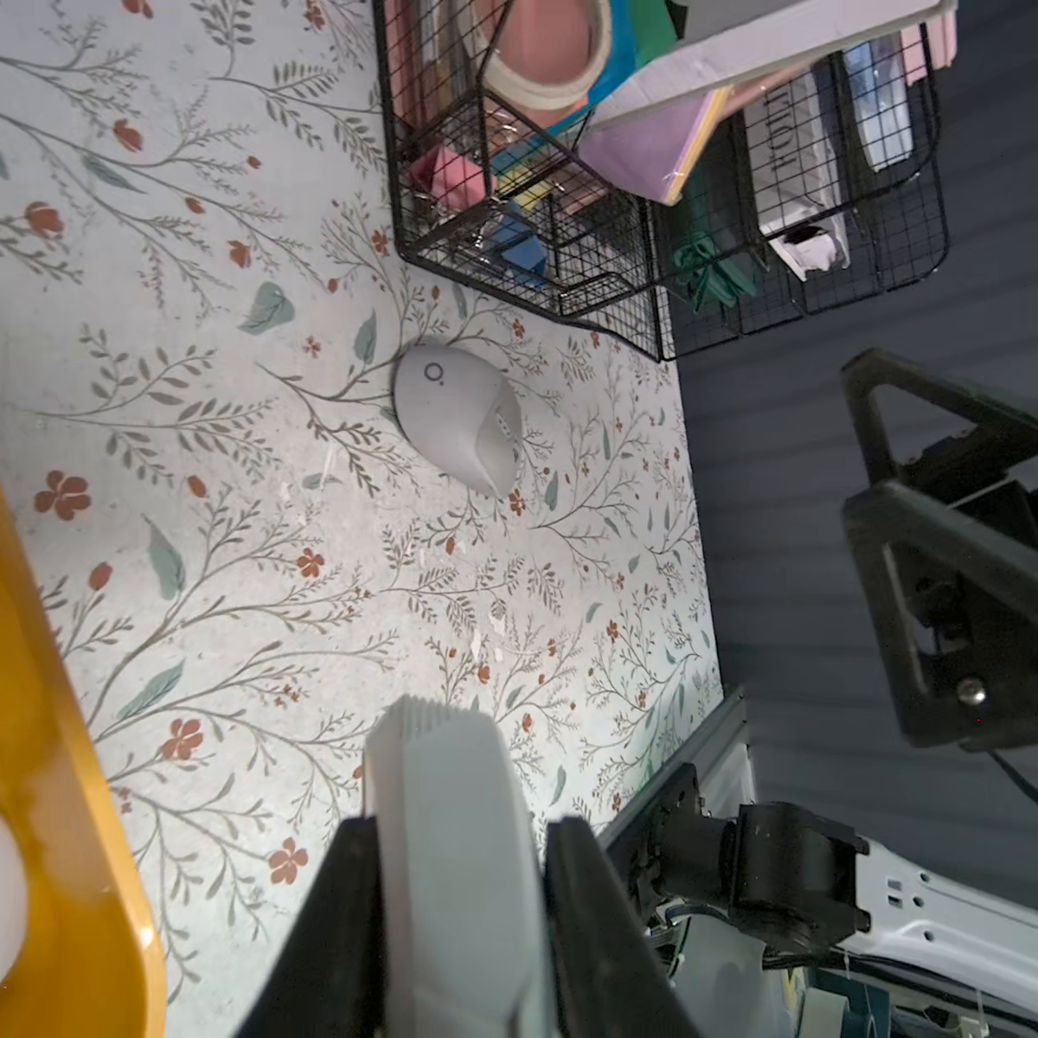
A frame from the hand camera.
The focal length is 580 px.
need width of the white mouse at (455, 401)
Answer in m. 0.084 metres.
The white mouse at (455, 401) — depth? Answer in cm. 32.7 centimetres.
